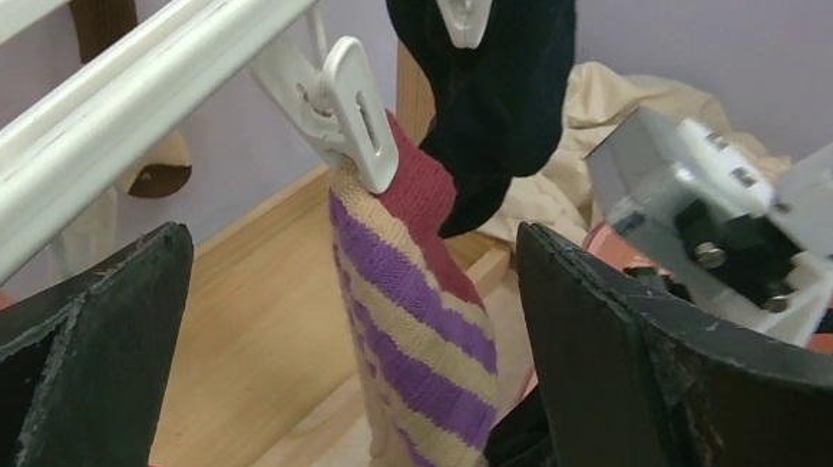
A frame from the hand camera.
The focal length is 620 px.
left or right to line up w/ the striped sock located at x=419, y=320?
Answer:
Right
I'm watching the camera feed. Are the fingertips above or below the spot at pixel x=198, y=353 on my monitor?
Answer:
Above
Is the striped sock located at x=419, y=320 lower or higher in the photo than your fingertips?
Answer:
Lower
